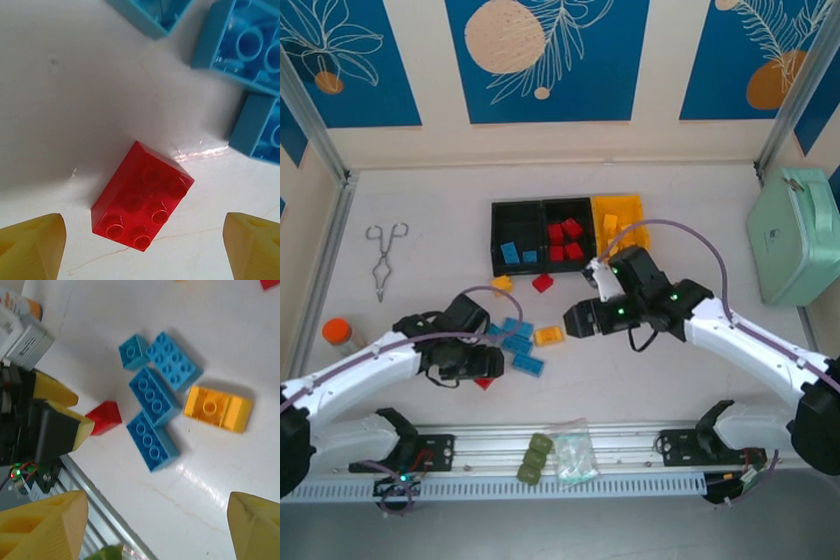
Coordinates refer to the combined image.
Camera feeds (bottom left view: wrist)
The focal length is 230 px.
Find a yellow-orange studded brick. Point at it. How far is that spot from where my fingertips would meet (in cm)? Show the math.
Where the fingertips would meet: at (157, 502), depth ≈ 9.4 cm
Yellow-orange studded brick: at (219, 409), depth ≈ 21.1 cm
Forward = object depth - fingertip depth = 21.1 - 9.4 = 11.7 cm
Right of the fingertips ≈ 5.8 cm
Down from the fingertips ≈ -4.4 cm
Distance = √(forward² + right² + down²) = √(11.7² + 5.8² + (-4.4)²) = 13.8 cm
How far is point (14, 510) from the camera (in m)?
0.072
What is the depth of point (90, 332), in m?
0.355
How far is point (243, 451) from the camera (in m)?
0.214
